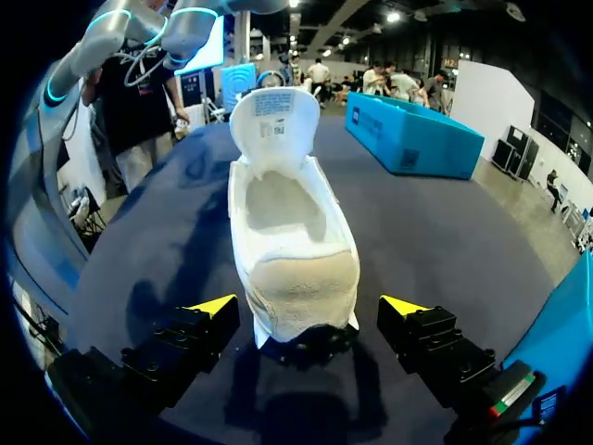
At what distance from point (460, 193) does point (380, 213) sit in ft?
0.871

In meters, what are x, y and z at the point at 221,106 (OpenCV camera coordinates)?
(-1.819, -2.529, 3.182)

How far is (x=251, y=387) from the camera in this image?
0.121 meters

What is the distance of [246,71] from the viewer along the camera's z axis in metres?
2.135

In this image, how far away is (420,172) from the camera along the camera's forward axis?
0.388 m

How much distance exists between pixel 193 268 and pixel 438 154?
0.514m

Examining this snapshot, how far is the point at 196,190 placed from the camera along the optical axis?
32.7 centimetres

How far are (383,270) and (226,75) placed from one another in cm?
334.9

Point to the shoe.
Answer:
(287, 231)

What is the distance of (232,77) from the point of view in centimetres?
215.2

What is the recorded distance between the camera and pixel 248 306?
7.03 inches

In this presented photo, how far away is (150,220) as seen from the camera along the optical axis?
0.266 meters

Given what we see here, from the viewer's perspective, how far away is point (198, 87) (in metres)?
3.121

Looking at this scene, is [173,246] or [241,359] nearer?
[241,359]

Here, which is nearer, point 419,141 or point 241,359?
point 241,359

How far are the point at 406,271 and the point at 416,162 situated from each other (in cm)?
27.9

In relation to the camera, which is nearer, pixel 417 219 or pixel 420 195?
pixel 417 219

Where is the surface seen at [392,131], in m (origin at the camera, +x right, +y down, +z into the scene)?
(0.175, -0.204, 0.349)
